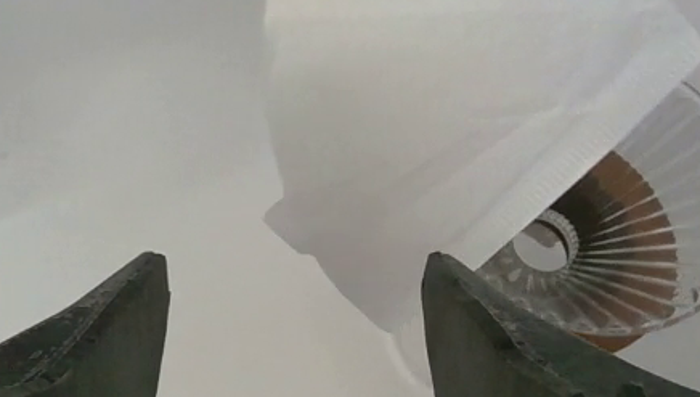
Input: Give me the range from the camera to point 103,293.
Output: approx. 11.4 centimeters
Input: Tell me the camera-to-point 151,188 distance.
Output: approx. 42.4 centimeters
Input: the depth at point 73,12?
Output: approx. 47.5 centimeters
